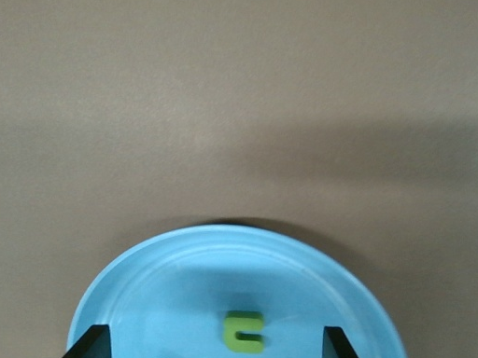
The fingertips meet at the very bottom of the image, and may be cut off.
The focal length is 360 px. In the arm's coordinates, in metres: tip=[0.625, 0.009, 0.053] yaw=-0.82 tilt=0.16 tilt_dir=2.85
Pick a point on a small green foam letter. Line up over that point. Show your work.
Small green foam letter: at (239, 323)
Where the gripper would land: (234, 299)
Gap right in the image ≈ 0.003 m
Gap up in the image ≈ -0.011 m
Image right, in the arm's axes = (cos(yaw), sin(yaw)) = (cos(-0.82), sin(-0.82)) = (0.682, -0.731)
Image up, in the arm's axes = (-sin(yaw), cos(yaw)) = (0.731, 0.682)
Move = gap right · image right + gap up · image up = 0.003 · (0.682, -0.731) + (-0.011) · (0.731, 0.682) = (-0.006, -0.010) m
Target = tip + move = (0.625, 0.009) + (-0.006, -0.010) = (0.619, -0.001) m
Distance to move = √((-0.006)² + (-0.010)²) = 0.012 m
Lined up to begin with (within 0.02 m)? 0.012 < 0.02, so yes
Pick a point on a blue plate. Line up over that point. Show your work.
Blue plate: at (164, 296)
Where the gripper would land: (234, 299)
Gap right in the image ≈ -0.043 m
Gap up in the image ≈ -0.001 m
Image right, in the arm's axes = (cos(yaw), sin(yaw)) = (cos(-0.82), sin(-0.82)) = (0.682, -0.731)
Image up, in the arm's axes = (-sin(yaw), cos(yaw)) = (0.731, 0.682)
Move = gap right · image right + gap up · image up = -0.043 · (0.682, -0.731) + (-0.001) · (0.731, 0.682) = (-0.030, 0.031) m
Target = tip + move = (0.625, 0.009) + (-0.030, 0.031) = (0.595, 0.040) m
Distance to move = √((-0.030)² + 0.031²) = 0.043 m
Lined up to begin with (within 0.02 m)? 0.043 ≥ 0.02, so no
